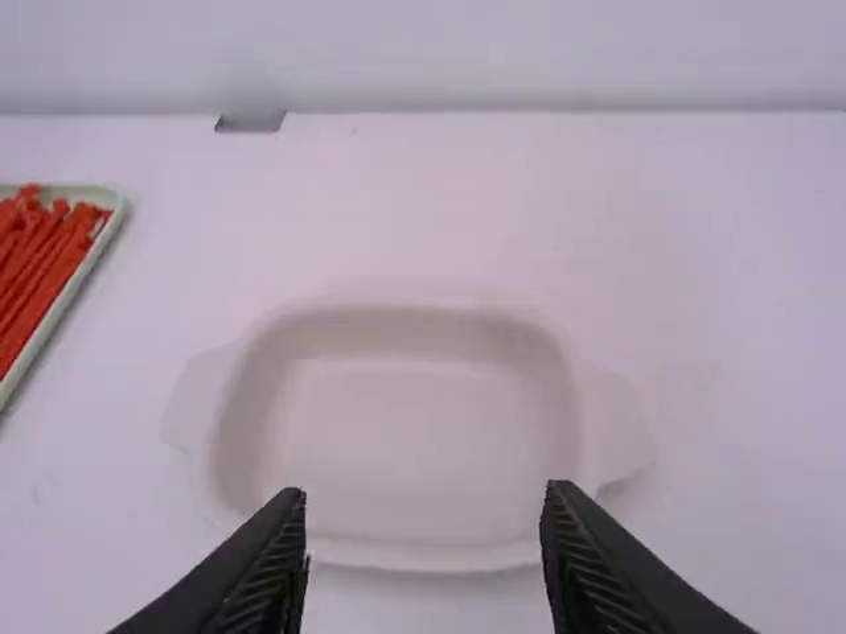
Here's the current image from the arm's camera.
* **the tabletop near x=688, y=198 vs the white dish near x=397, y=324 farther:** The tabletop.
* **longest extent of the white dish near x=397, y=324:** 10.0 inches.
